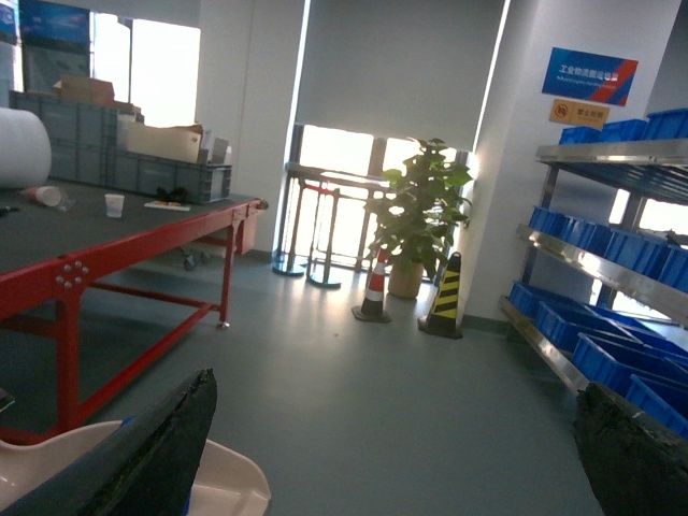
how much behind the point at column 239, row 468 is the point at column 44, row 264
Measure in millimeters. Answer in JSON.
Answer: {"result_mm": 812}
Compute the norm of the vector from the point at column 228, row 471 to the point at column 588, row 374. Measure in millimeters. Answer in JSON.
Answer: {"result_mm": 2244}
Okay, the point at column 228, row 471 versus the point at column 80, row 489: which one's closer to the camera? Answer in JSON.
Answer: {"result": "point at column 80, row 489"}
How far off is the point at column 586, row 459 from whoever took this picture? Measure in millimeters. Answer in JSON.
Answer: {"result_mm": 91}
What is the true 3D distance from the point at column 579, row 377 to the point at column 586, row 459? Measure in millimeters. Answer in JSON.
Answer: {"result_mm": 2432}
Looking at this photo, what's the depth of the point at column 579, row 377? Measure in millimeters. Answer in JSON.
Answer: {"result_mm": 2188}
